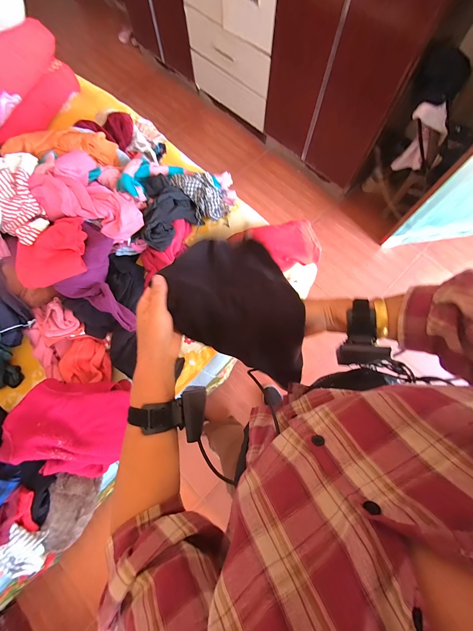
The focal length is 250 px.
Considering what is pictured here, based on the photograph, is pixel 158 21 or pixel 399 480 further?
pixel 158 21

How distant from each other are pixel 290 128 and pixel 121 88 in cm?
154.8

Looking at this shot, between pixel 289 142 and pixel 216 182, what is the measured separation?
34.79 inches

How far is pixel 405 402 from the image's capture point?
0.730 feet

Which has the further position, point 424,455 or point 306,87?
point 306,87

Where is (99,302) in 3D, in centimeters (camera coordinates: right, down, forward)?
(-43.1, -4.2, 79.7)

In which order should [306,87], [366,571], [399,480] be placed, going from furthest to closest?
[306,87], [399,480], [366,571]

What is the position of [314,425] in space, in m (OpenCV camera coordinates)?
(0.079, 0.111, 0.255)

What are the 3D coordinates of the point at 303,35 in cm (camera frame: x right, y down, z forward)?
(30.2, -127.0, 115.0)

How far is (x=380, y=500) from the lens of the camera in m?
0.190

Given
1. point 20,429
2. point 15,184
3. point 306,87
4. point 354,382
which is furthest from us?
point 306,87

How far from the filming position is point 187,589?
216 mm

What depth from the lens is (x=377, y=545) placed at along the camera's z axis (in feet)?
0.551

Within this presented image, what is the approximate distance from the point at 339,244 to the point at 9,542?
1.845m

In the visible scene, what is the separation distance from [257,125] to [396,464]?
201.7cm

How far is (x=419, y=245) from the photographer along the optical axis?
1.599 meters

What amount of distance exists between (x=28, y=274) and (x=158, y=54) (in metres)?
2.142

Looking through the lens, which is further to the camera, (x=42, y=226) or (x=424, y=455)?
(x=42, y=226)

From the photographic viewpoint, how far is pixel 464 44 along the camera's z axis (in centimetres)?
119.0

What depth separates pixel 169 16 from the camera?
1586mm

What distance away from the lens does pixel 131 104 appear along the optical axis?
2.011 m

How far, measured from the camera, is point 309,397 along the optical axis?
14.97 inches

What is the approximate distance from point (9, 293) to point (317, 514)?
40.22 inches
